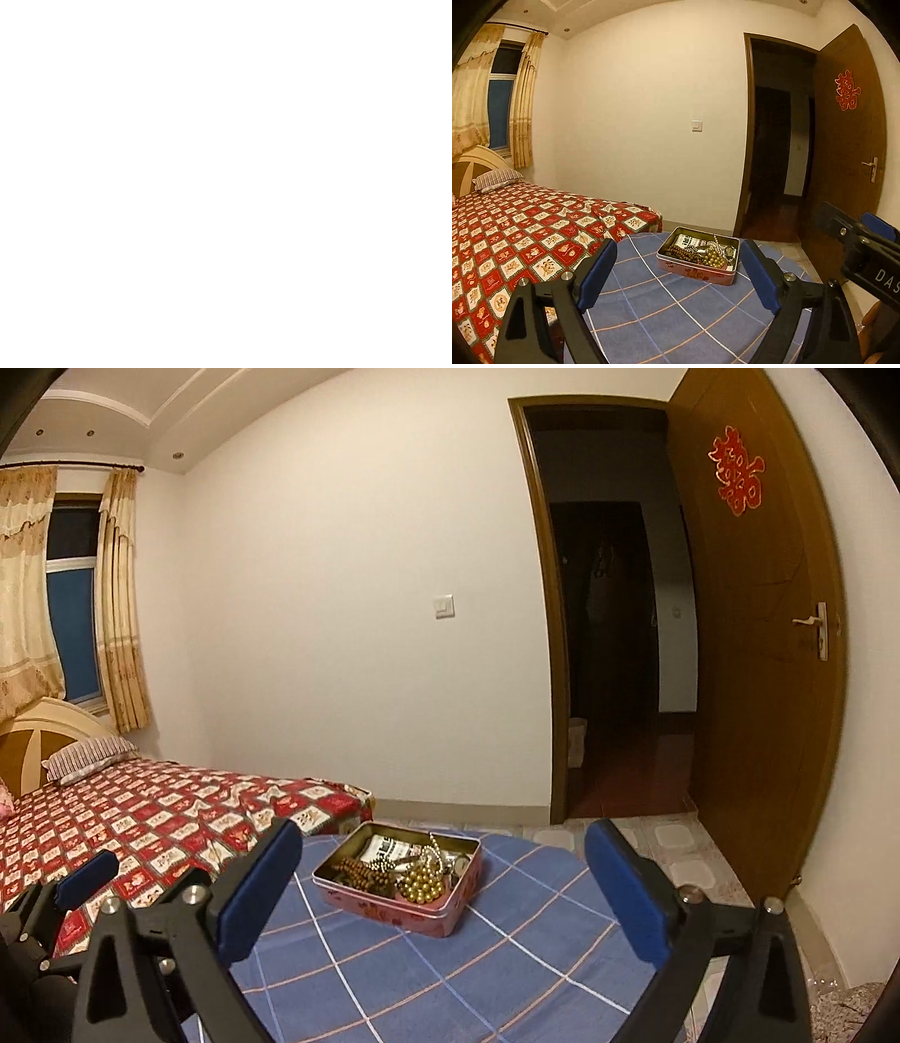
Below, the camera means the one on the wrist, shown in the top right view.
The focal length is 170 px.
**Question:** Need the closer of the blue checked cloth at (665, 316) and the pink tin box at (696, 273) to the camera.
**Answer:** the blue checked cloth

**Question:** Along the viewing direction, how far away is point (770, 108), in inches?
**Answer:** 99.4 inches

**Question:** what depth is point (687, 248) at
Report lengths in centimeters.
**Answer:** 45.9 centimeters

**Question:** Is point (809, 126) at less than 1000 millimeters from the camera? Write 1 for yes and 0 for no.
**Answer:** 0

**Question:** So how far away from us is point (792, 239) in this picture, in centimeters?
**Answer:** 157.6 centimeters

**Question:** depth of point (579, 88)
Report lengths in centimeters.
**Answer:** 161.3 centimeters

